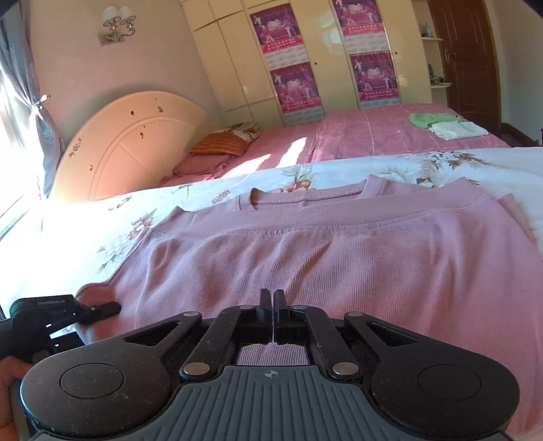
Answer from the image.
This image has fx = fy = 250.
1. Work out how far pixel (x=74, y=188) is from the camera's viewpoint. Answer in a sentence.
The distance from the camera to pixel (x=74, y=188) is 90.6 centimetres.
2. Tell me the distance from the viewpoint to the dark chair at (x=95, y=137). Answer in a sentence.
I don't see any dark chair in this image.
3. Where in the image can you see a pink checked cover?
(x=373, y=132)
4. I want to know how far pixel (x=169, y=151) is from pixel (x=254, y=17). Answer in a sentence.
Between pixel (x=169, y=151) and pixel (x=254, y=17), the distance is 150.1 centimetres.
